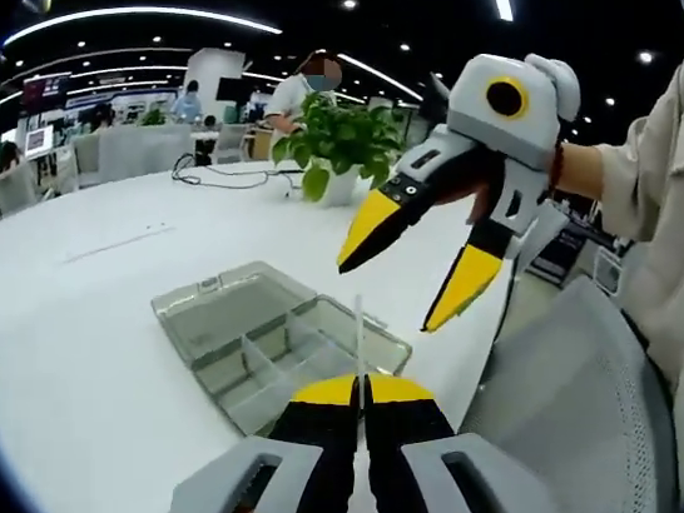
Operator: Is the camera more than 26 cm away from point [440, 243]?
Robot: yes
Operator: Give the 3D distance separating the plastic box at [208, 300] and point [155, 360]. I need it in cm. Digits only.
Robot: 9.5
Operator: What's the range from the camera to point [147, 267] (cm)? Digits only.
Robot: 33.2
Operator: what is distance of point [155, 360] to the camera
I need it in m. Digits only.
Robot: 0.204
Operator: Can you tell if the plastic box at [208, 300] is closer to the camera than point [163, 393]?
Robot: no
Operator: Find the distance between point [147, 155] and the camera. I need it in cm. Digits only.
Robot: 81.2
